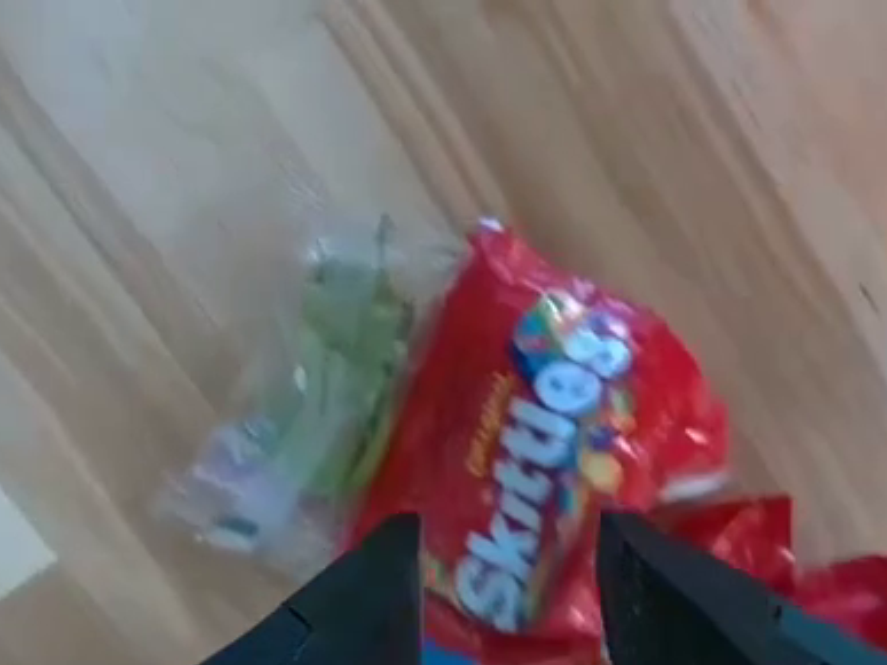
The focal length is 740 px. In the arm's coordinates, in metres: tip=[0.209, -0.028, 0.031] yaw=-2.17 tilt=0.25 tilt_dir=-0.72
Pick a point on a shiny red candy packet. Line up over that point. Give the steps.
Shiny red candy packet: pixel (560, 413)
Spot straight below the gripper: (507, 504)
Offset right in the image ≈ 0.010 m
Offset up in the image ≈ 0.016 m
Image right, in the arm's axes = (cos(yaw), sin(yaw)) = (cos(-2.17), sin(-2.17)) = (-0.564, -0.826)
Image up, in the arm's axes = (-sin(yaw), cos(yaw)) = (0.826, -0.564)
Move = offset right * image right + offset up * image up = 0.010 * (-0.564, -0.826) + 0.016 * (0.826, -0.564) = (0.008, -0.017) m
Goal = tip + move = (0.209, -0.028) + (0.008, -0.017) = (0.217, -0.045) m
Length of the move = sqrt(0.008^2 + (-0.017)^2) = 0.019 m
Lined up before the move (within 0.02 m)? 0.019 < 0.02, so yes
